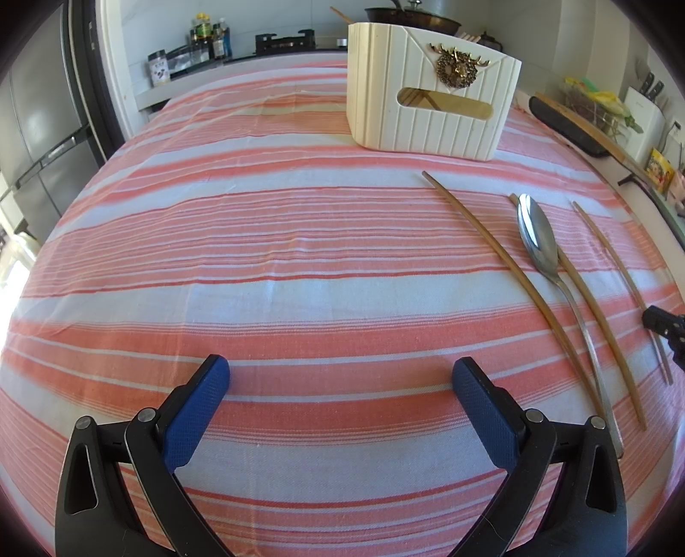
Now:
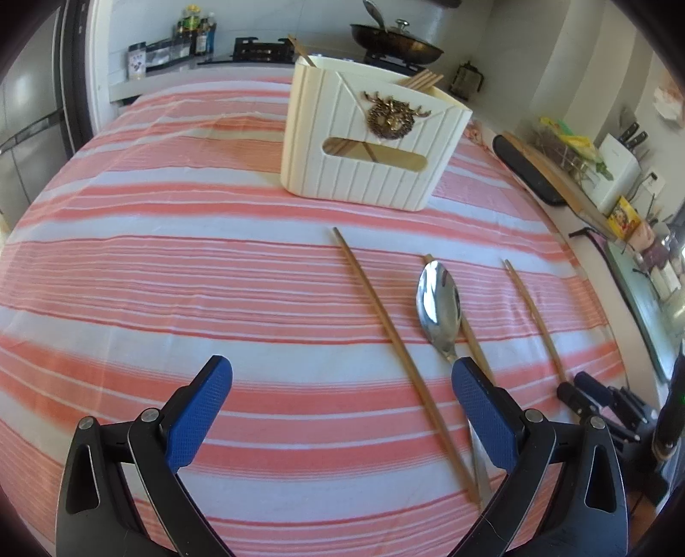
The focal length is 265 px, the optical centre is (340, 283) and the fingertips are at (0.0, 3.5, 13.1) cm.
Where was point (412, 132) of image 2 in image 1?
[477, 81]
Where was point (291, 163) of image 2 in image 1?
[366, 117]
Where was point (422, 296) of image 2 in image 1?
[525, 226]
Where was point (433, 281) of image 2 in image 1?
[530, 213]
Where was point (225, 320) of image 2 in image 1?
[336, 259]
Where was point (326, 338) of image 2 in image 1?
[449, 267]
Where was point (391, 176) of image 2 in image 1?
[462, 125]
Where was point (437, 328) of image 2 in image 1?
[543, 257]
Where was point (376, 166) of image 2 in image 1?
[448, 115]
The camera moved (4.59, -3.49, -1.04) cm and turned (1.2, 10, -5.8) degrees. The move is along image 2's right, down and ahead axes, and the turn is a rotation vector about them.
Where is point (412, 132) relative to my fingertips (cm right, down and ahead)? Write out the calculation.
In image 1: (477, 81)
Lens distortion: too large to triangulate
Depth: about 19.1 cm
Right of the camera: about 6.1 cm
Down from the camera: about -12.7 cm
From the fingertips = (right, down, depth) - fingertips = (6.1, -12.7, 19.1) - (0.0, 3.5, 13.1) = (6.1, -16.2, 6.0) cm
Between the fingers? no
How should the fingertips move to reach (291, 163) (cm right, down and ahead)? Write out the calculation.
In image 1: (366, 117)
Lens distortion: too large to triangulate
Depth: about 21.8 cm
Right of the camera: about -4.4 cm
Down from the camera: about -10.8 cm
From the fingertips = (right, down, depth) - fingertips = (-4.4, -10.8, 21.8) - (0.0, 3.5, 13.1) = (-4.4, -14.3, 8.7) cm
Between the fingers? no
